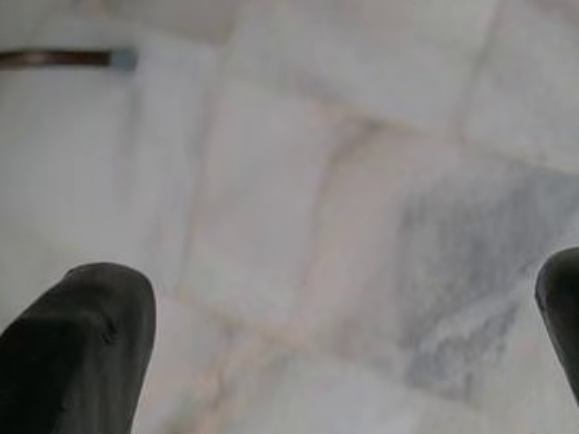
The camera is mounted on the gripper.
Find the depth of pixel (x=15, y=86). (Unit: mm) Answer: 872 mm
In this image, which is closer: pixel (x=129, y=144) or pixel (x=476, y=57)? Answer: pixel (x=476, y=57)
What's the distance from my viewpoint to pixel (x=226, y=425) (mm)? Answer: 712 mm
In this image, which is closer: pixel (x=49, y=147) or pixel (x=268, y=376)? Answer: pixel (x=268, y=376)
